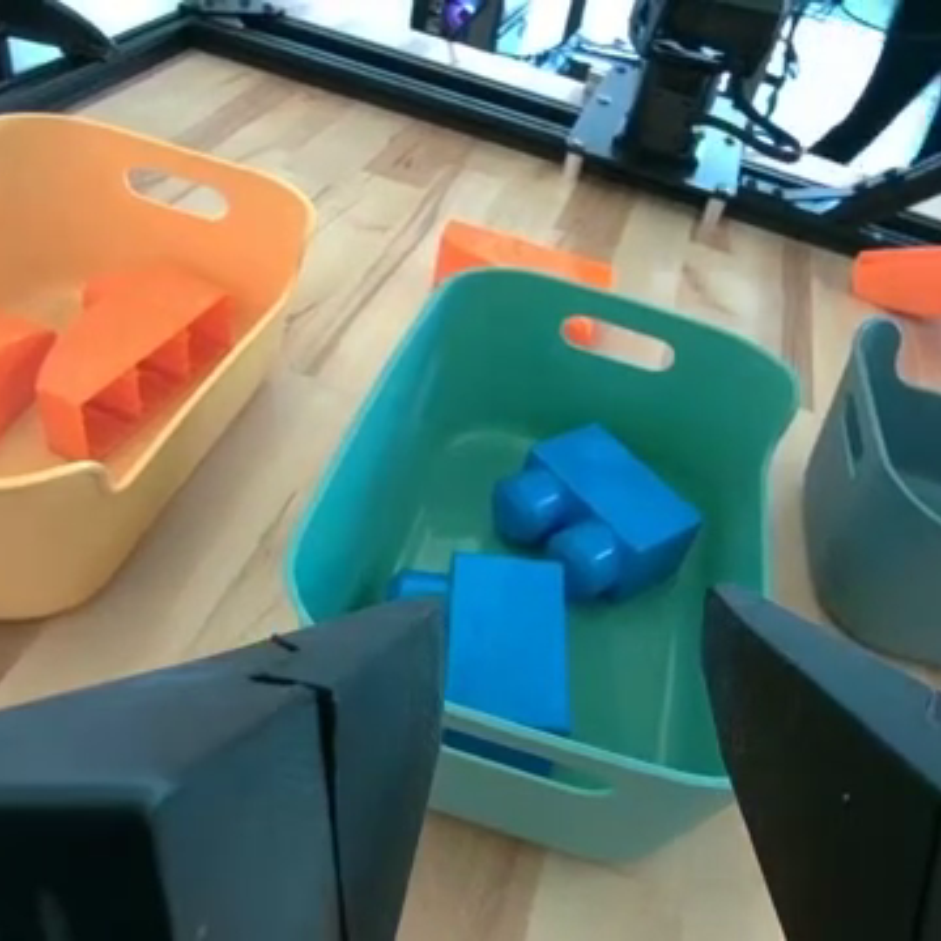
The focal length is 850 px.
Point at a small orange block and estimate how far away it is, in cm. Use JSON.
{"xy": [147, 341], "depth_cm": 33.7}
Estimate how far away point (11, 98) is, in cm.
49.7
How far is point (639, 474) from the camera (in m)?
0.343
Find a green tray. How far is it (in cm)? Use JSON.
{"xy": [490, 388], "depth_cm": 36.8}
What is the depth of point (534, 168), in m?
0.617
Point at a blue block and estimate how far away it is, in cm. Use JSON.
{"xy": [586, 508], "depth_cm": 32.6}
